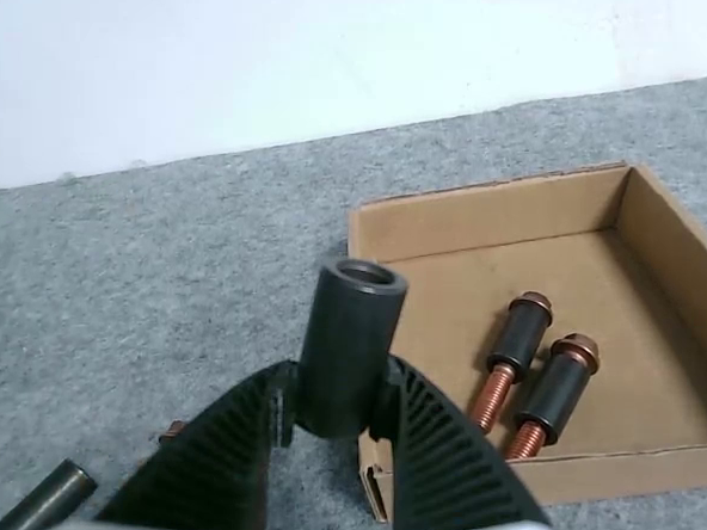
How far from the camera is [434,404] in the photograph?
10.8 cm

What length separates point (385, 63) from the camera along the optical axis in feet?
1.402

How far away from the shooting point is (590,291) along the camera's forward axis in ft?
0.899

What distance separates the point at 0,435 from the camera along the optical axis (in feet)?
0.878

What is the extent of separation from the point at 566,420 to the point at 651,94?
32.9 cm

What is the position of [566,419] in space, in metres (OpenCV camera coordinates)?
(0.084, 0.061, 0.212)

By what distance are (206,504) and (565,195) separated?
0.867ft

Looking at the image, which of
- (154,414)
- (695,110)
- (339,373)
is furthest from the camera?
(695,110)

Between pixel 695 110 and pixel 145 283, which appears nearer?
pixel 145 283

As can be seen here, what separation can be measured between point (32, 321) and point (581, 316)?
0.316 meters

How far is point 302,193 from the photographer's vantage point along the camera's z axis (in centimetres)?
39.7

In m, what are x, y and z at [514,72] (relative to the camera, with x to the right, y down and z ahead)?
(0.129, -0.155, 0.435)

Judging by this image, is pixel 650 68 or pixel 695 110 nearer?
pixel 695 110

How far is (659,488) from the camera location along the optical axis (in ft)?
0.630

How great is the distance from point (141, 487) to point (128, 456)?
0.188 meters

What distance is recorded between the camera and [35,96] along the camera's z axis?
1.431 ft

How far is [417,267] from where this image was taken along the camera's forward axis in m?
0.309

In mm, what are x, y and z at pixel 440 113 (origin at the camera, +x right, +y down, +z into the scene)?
(73, -127, 454)

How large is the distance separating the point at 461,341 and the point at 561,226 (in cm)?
9.9

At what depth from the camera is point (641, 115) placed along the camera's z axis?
0.407m

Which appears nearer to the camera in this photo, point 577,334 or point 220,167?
point 577,334

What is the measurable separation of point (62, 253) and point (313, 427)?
0.335 m

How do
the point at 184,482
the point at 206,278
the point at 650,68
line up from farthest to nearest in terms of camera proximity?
the point at 650,68 > the point at 206,278 > the point at 184,482
